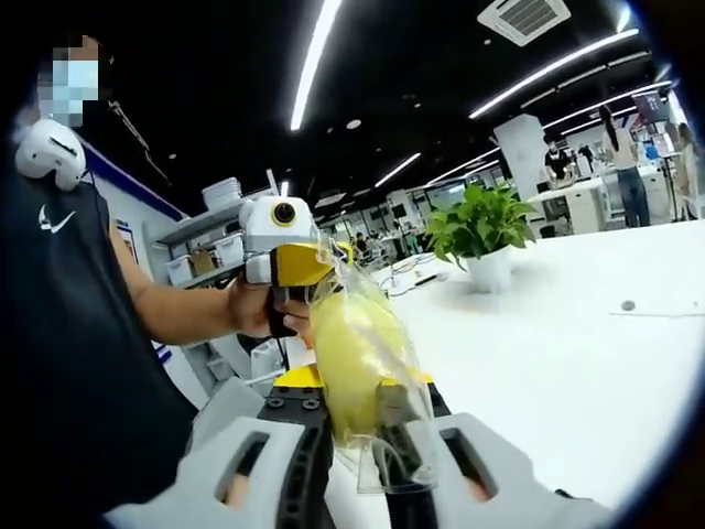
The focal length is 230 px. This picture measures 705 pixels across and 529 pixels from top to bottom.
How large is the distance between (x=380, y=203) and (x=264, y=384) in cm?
548.8

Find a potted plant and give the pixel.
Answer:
(481, 230)

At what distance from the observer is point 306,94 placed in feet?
6.354

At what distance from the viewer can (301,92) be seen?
1867mm

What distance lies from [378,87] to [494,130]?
358.1cm

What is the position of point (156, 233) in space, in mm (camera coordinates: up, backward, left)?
(319, -2005, 2344)

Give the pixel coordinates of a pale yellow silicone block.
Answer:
[349,353]

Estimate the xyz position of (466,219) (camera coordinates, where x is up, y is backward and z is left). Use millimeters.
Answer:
(111, -586, -312)

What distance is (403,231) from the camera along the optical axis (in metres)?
5.217

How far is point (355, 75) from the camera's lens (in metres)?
2.053

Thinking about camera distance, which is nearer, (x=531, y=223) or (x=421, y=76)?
(x=421, y=76)

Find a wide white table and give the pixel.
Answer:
[573,376]

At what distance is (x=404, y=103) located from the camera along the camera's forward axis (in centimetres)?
287.7

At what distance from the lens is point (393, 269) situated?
5.296ft

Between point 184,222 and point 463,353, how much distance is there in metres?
2.307

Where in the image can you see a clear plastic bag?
(381, 457)

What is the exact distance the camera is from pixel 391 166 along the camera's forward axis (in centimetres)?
511.7

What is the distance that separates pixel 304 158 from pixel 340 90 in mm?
1663

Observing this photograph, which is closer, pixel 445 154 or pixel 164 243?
pixel 164 243

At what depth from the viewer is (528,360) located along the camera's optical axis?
293 millimetres

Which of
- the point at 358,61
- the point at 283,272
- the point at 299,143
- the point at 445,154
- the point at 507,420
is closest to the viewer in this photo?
the point at 283,272
